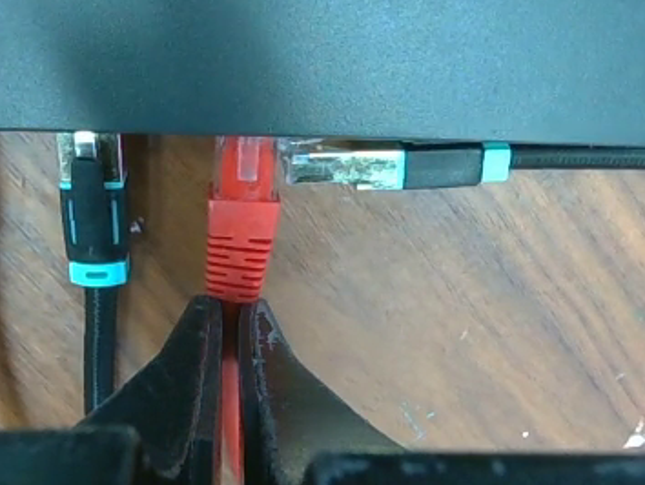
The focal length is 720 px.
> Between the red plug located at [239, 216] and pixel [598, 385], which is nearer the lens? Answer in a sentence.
Of pixel [598, 385] and the red plug located at [239, 216], the one in front from the camera's view is the red plug located at [239, 216].
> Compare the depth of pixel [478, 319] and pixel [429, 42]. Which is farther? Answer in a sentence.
Of pixel [478, 319] and pixel [429, 42], the more distant from the viewpoint is pixel [478, 319].
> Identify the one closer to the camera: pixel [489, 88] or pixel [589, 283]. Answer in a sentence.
When pixel [489, 88] and pixel [589, 283] are compared by distance to the camera, the closer is pixel [489, 88].
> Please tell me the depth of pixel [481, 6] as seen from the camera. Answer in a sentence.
From the lens, pixel [481, 6] is about 0.104 metres away.
